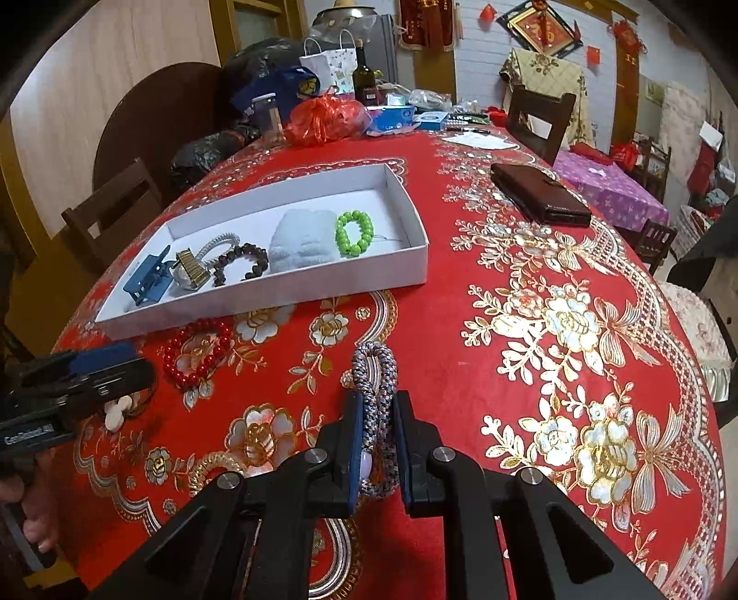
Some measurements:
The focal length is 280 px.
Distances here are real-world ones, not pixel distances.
Between point x=471, y=275 and point x=331, y=457, the distance is 18 cm.
Between point x=138, y=320 and point x=495, y=123, the distance is 167 cm.
Between point x=535, y=425 and point x=556, y=506, the distance is 9 cm.
As for point x=331, y=457 and point x=138, y=320, the farther away is point x=138, y=320.
Of the pair point x=311, y=471 and point x=495, y=123, the one farther out is point x=495, y=123.
Depth comparison of point x=556, y=506 and point x=471, y=275: the farther is point x=471, y=275.
The camera's distance to point x=535, y=425 comes out to 13 cm.
